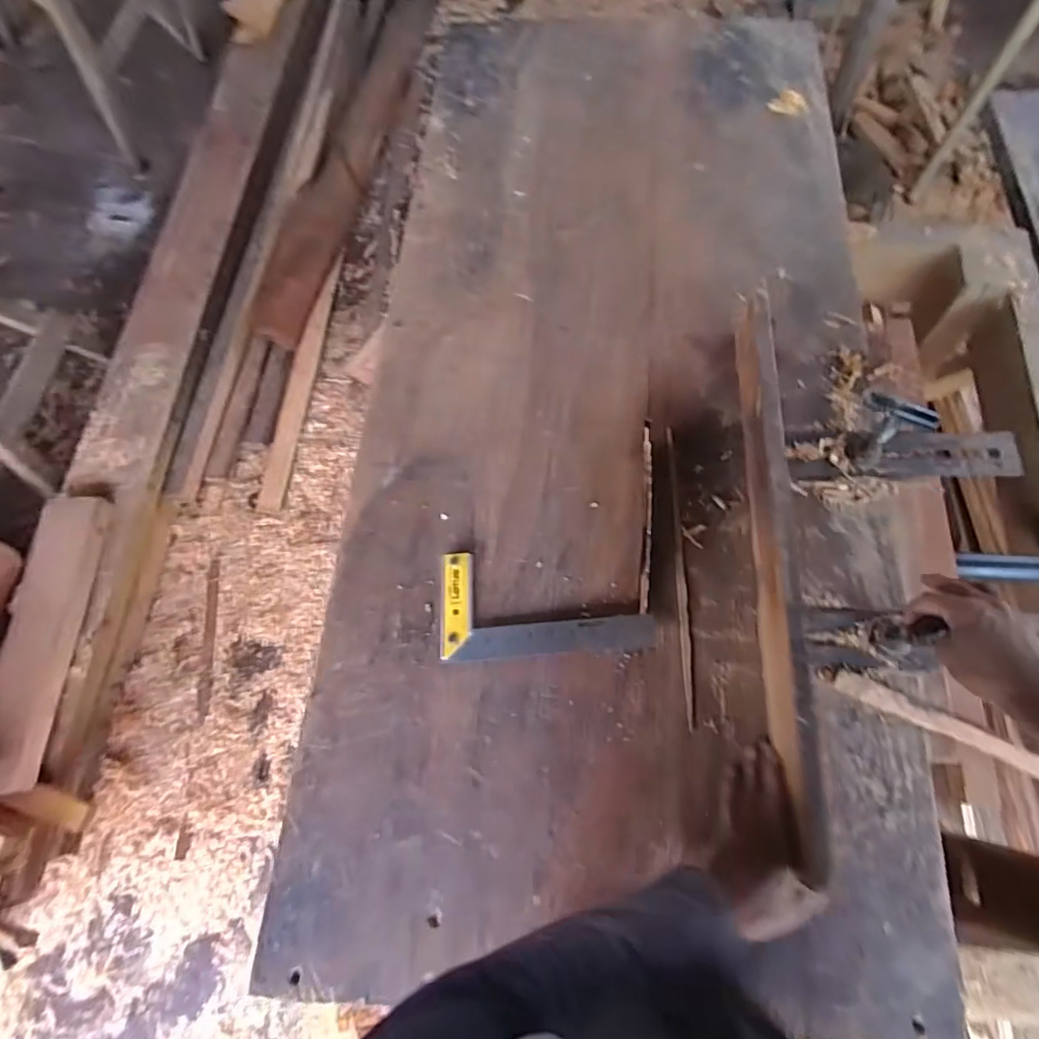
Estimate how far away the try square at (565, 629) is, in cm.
67.4
